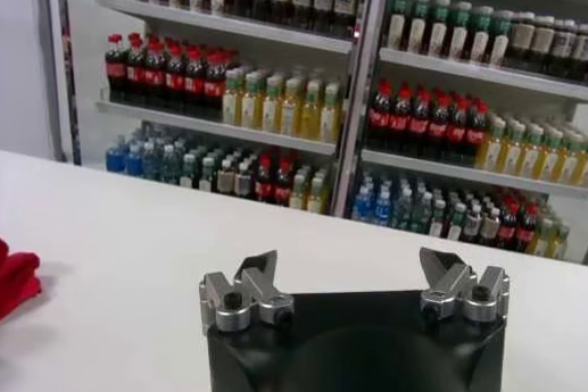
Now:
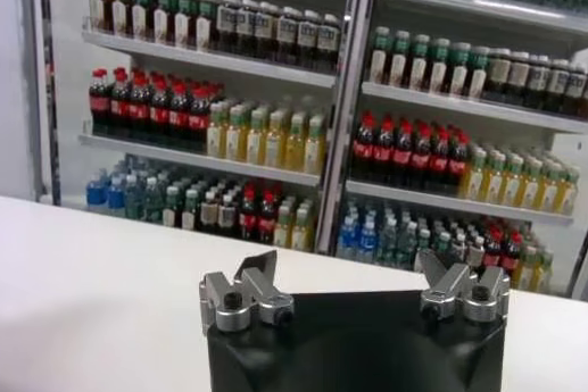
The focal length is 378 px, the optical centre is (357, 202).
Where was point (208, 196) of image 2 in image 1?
[224, 164]
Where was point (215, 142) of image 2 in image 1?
[231, 110]
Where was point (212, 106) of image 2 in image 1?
[227, 73]
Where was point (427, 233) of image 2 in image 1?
[442, 204]
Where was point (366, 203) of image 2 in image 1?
[382, 174]
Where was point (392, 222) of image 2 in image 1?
[408, 192]
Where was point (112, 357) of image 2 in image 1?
[143, 306]
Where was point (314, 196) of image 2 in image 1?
[329, 165]
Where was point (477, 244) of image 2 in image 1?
[492, 216]
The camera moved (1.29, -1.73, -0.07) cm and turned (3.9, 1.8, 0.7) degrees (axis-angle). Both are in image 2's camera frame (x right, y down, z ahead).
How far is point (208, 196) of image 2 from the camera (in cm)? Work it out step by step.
Same point in image 1: (224, 164)
Lens distortion: small
Corrected for the turn = (224, 164) rotated by (-3.9, -1.8, -0.7) degrees = (211, 191)
Shift in y = 191 - 196 = -5 px, too small to triangulate
Depth ~ 141.4 cm
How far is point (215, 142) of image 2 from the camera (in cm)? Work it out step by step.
Same point in image 1: (231, 110)
Lens distortion: small
Corrected for the turn = (231, 110) rotated by (-3.9, -1.8, -0.7) degrees = (219, 138)
Shift in x = 219 - 215 = 4 px, too small to triangulate
Depth ~ 136.5 cm
